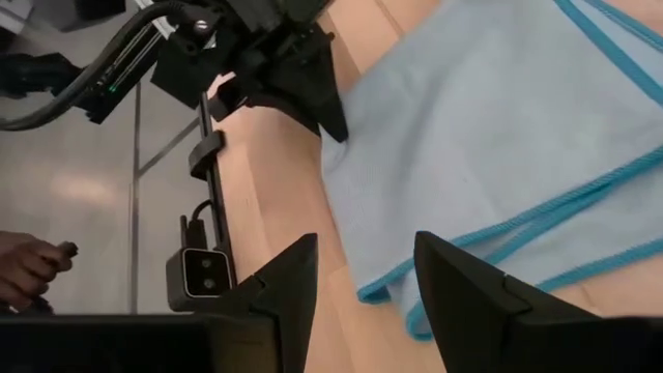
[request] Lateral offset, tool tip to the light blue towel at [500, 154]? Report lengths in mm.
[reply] Maybe 93 millimetres right.
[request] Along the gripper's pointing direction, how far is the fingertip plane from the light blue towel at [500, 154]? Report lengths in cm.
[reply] The light blue towel at [500, 154]: 10.5 centimetres.
